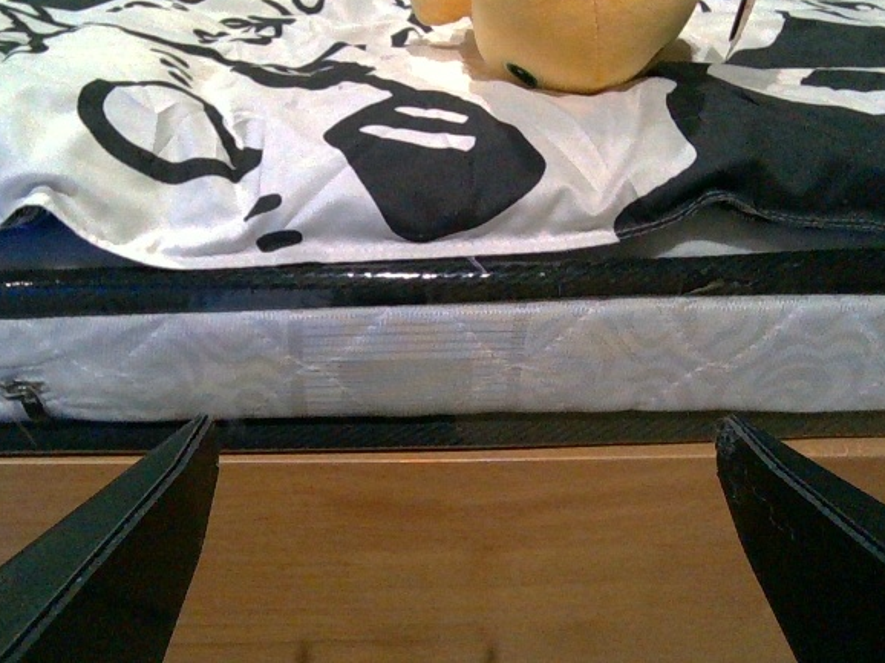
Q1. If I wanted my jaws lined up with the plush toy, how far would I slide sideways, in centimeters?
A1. right: 5.5 cm

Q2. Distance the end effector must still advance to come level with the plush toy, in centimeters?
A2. 19.5 cm

